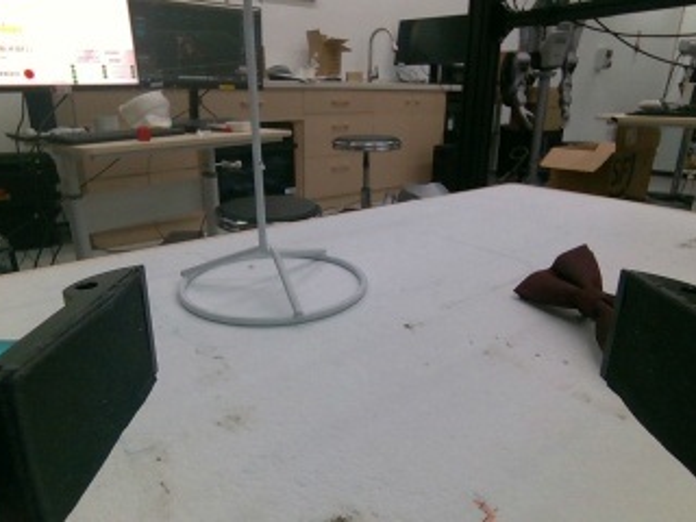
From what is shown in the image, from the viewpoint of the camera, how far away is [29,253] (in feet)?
7.500

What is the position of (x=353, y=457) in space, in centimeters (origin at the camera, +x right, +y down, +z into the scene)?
(0.2, 7.8, 18.6)

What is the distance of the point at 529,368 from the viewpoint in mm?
250

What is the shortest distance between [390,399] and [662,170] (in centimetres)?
401.3

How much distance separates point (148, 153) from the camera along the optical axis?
135.6 centimetres

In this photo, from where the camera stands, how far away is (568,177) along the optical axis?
2.374 metres

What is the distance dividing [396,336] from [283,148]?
2648 mm

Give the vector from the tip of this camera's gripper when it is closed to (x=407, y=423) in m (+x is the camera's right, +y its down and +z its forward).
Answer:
(0.020, 0.063, 0.093)

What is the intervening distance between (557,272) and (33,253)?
103.67 inches

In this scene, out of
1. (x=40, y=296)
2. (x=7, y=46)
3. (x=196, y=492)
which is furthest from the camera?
(x=7, y=46)

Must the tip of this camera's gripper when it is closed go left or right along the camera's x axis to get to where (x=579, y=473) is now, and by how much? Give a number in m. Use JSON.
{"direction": "right", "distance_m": 0.082}

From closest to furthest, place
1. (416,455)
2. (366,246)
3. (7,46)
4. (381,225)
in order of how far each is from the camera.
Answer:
(416,455), (366,246), (381,225), (7,46)

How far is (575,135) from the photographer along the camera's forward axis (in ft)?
12.568

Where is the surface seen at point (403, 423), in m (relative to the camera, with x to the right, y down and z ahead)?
(0.024, 0.071, 0.207)

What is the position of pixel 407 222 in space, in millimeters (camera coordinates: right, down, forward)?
(66, -42, 529)

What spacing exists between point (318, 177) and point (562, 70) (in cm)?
180.3

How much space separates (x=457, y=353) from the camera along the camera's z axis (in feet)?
0.868

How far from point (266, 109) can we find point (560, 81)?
2.042 m

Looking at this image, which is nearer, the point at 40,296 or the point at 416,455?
the point at 416,455

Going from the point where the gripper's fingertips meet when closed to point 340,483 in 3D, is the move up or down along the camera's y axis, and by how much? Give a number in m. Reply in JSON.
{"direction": "down", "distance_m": 0.075}

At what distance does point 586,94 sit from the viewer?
3.756m

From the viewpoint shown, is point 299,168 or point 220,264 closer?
point 220,264

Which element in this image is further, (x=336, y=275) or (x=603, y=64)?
(x=603, y=64)

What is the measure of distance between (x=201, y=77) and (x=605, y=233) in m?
1.733

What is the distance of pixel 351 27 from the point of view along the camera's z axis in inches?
125.70

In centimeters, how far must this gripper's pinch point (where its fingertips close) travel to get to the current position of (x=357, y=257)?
30.2

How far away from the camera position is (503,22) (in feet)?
6.644
